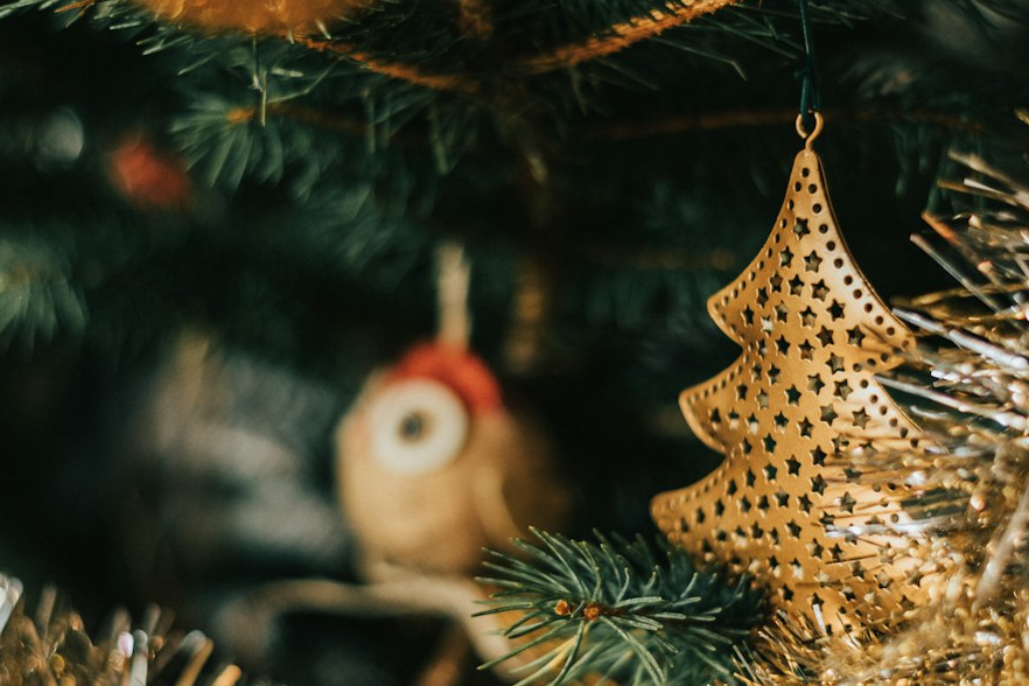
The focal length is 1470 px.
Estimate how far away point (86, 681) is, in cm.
30.9
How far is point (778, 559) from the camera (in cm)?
25.1
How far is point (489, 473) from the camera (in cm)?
34.9
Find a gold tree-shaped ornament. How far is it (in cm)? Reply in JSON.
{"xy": [802, 428], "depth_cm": 24.7}
